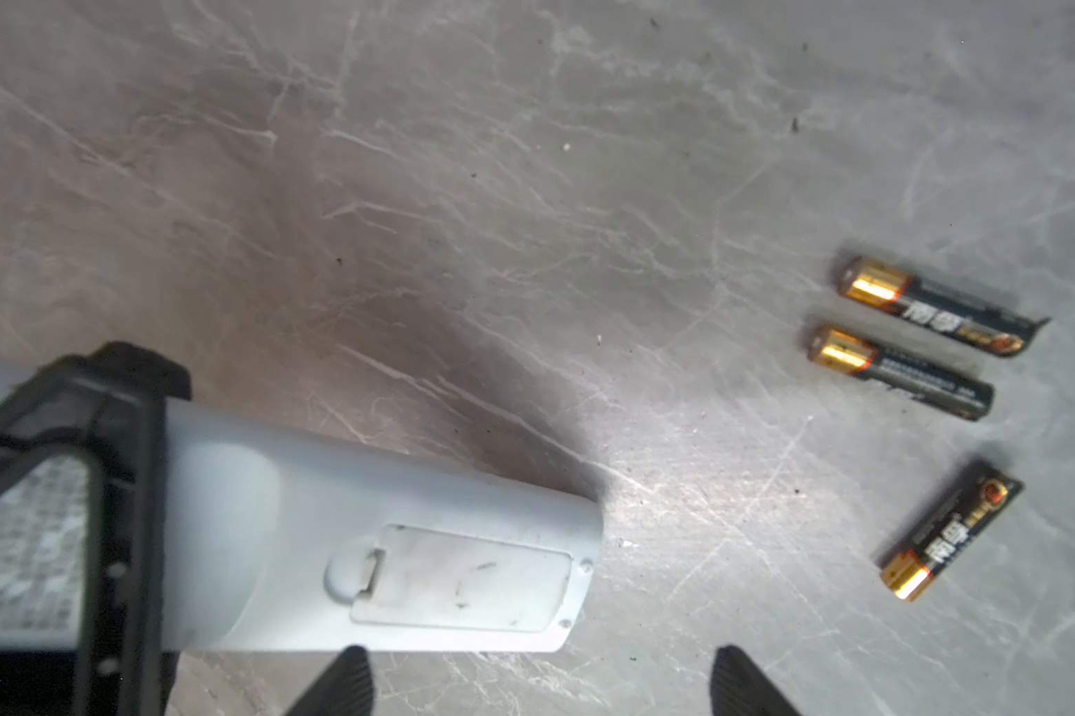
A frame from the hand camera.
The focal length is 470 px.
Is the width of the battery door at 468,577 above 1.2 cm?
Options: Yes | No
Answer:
Yes
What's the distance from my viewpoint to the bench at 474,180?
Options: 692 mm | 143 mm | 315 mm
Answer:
143 mm
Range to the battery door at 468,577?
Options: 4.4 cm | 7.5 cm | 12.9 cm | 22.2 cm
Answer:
12.9 cm
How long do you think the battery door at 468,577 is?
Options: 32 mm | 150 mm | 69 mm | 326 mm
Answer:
69 mm
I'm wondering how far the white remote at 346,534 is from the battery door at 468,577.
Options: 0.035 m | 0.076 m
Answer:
0.035 m
